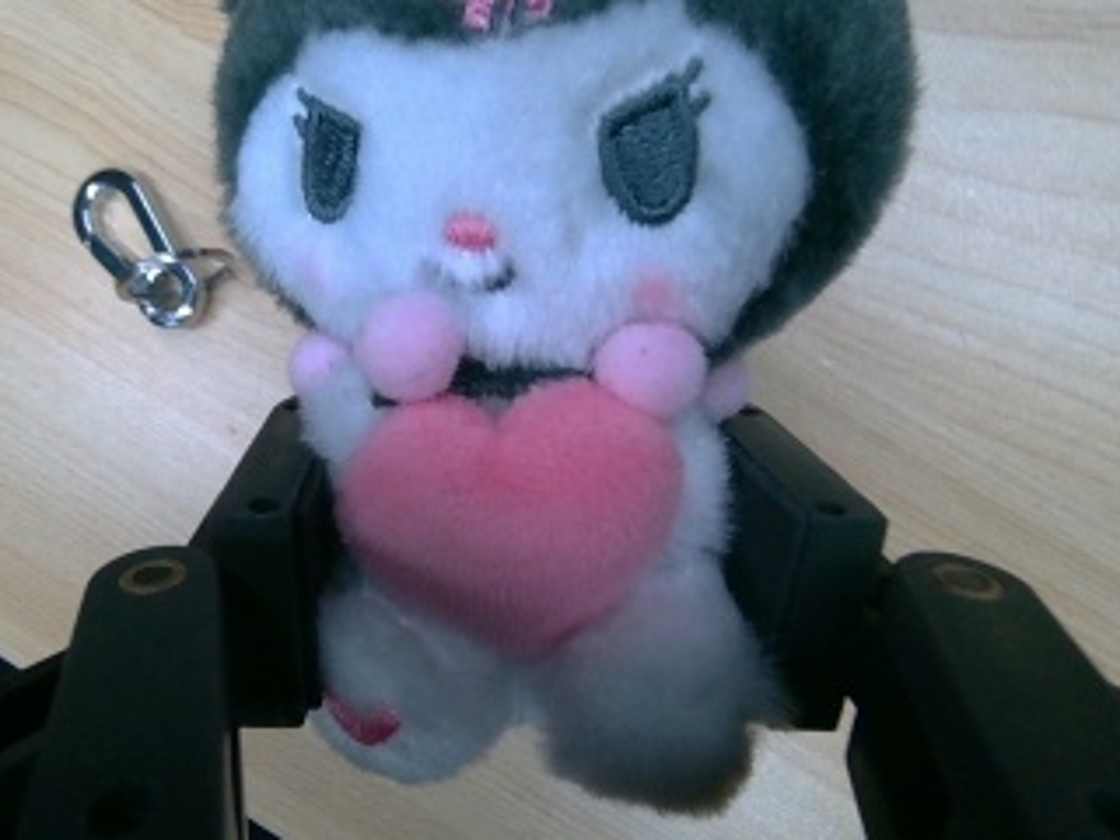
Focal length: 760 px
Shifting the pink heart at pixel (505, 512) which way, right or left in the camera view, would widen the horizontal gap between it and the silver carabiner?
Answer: right
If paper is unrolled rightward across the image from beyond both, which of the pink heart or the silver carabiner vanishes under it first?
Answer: the silver carabiner
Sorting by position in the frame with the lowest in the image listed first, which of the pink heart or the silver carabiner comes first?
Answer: the pink heart
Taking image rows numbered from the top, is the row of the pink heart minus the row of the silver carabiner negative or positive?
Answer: positive
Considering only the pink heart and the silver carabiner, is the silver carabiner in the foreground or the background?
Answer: the background
